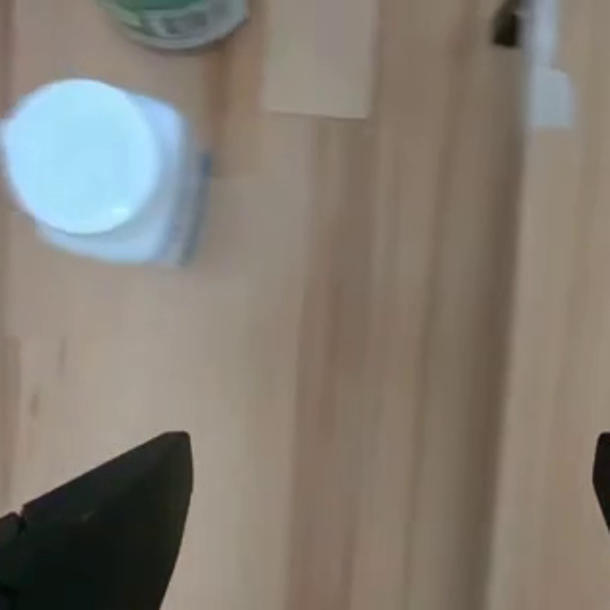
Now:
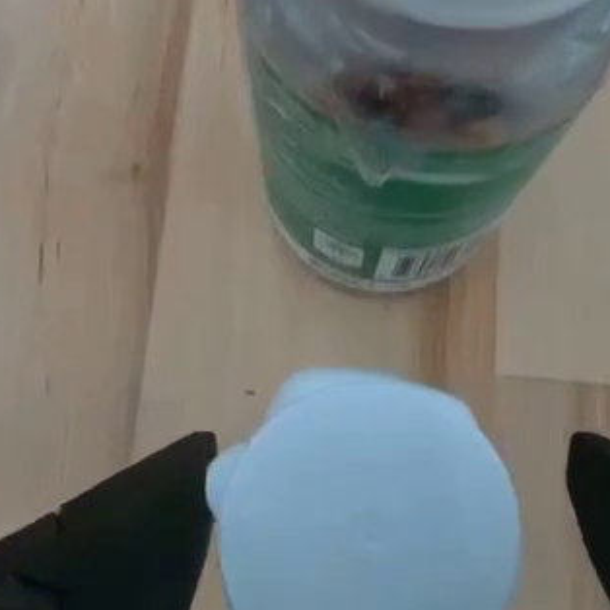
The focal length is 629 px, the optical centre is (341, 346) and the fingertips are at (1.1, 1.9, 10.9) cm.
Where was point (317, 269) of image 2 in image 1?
[124, 30]
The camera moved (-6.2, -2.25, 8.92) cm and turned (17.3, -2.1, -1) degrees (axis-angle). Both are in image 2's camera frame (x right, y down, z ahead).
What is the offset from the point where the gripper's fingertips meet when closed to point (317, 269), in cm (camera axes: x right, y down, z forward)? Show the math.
In image 1: (124, 30)
Lens distortion: small
Without the rotation = (124, 30) rotated by (-17.3, 2.1, 1) degrees = (172, 241)
Disparity in x = 172 - 317 = -145 px
Pixels from centre = 172 - 341 = -169 px
Depth = (focal length * move right - pixels from centre * move ahead) / disparity = (629 * (-6.2) - (-169) * 8.92) / (-145) = (-3899.8 - (-1507.48)) / (-145) = -2392.32 / (-145) = 16.5 cm
Right of the camera = (x - centre x) * depth / focal length = (317 - 341) * 16.5 / 629 = -0.6 cm
Down from the camera = (y - centre y) * depth / focal length = (269 - 346) * 16.5 / 629 = -2.0 cm
From the fingertips = (right, down, depth) - fingertips = (-0.6, -2.0, 16.5) - (1.1, 1.9, 10.9) = (-1.7, -3.9, 5.6) cm
Between the fingers? no
